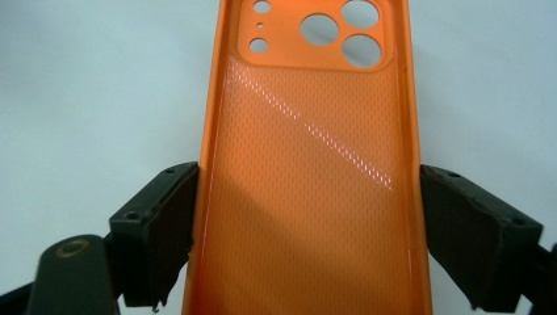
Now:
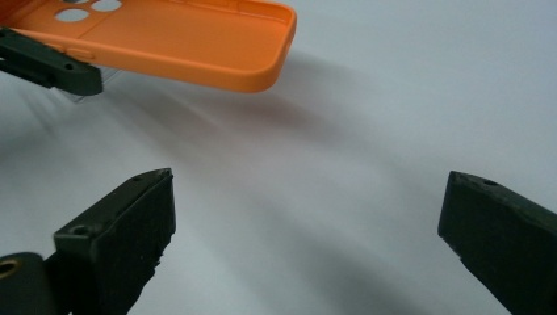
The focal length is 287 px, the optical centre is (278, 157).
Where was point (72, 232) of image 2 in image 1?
on the gripper
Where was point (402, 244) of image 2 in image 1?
hidden
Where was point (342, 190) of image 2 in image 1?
[73, 177]
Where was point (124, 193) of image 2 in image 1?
on the gripper
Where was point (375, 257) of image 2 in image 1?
hidden
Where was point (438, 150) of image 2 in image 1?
[176, 139]
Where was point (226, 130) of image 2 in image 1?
out of view
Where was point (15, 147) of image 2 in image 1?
out of view
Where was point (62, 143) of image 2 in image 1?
out of view
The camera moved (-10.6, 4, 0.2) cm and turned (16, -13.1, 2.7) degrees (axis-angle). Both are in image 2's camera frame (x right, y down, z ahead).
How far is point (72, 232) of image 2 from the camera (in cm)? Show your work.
In image 1: it moves with the camera, so can't triangulate
Estimated depth: about 5.4 cm
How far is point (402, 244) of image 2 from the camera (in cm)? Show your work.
In image 1: hidden, so can't triangulate
Estimated depth: about 13.6 cm
